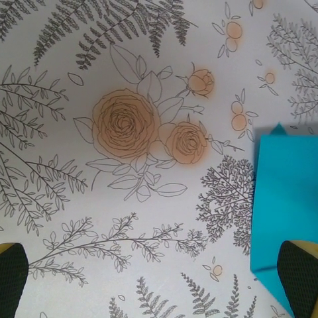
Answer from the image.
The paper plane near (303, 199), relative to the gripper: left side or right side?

right

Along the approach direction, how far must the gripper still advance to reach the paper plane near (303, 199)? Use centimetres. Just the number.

9.7

